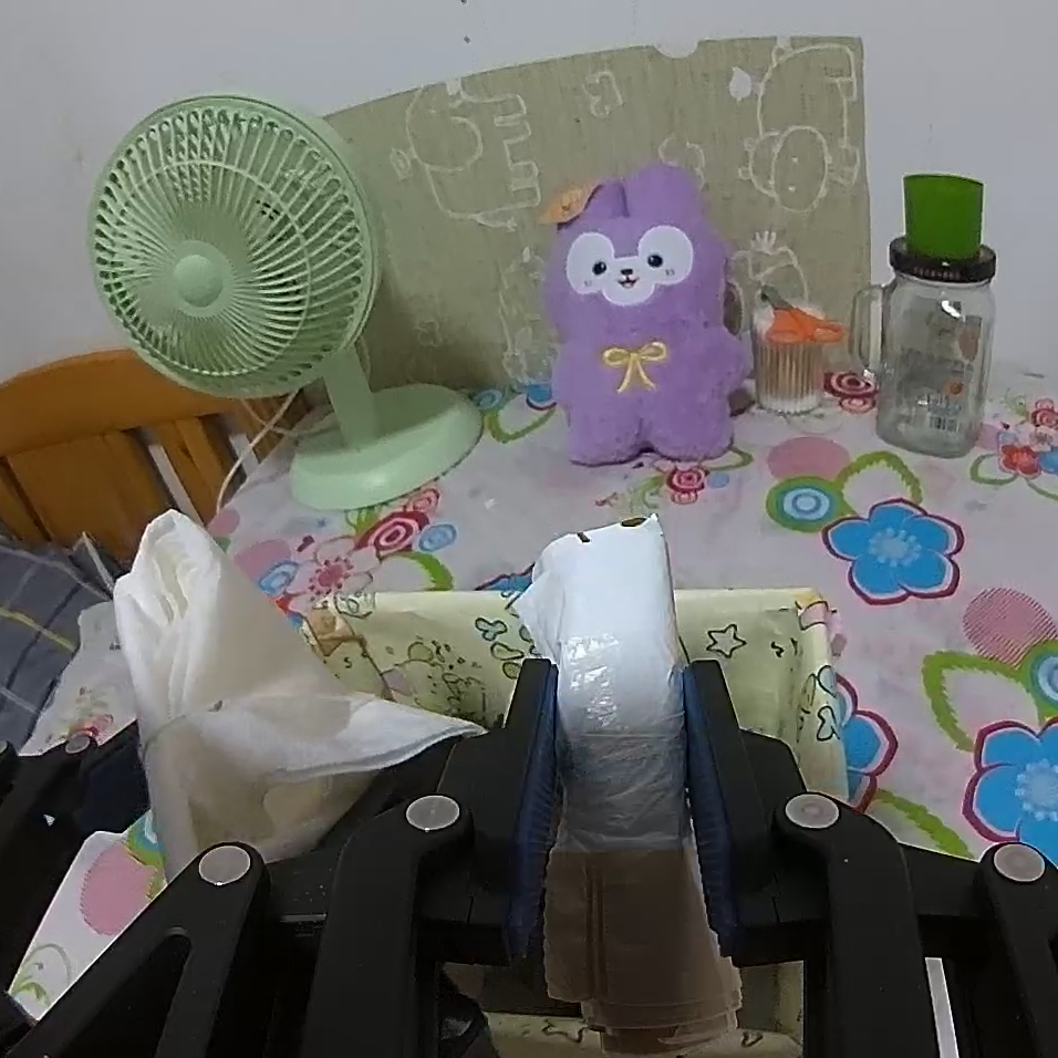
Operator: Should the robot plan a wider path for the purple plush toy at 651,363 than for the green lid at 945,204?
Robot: yes
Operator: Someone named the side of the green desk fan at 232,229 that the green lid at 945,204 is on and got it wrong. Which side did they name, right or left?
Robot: left
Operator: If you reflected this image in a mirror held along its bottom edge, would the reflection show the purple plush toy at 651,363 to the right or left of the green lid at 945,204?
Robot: left
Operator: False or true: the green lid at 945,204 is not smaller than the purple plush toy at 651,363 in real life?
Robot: false
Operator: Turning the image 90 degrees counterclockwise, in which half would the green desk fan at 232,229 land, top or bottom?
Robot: bottom
